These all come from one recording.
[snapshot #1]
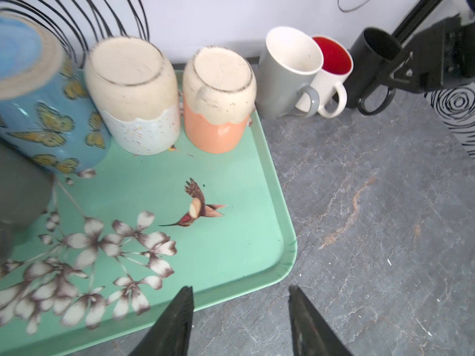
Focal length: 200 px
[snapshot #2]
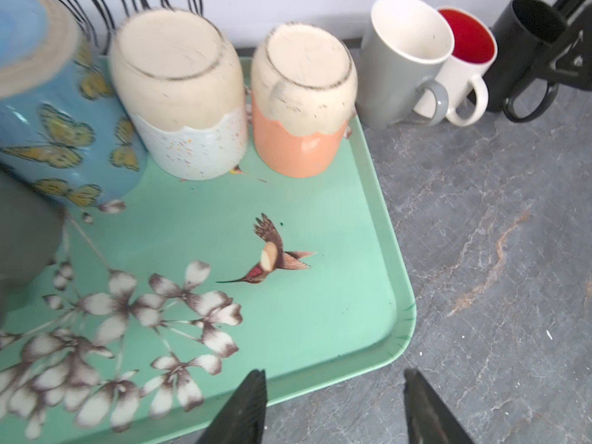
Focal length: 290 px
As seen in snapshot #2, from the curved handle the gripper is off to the left.
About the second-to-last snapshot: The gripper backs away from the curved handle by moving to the left.
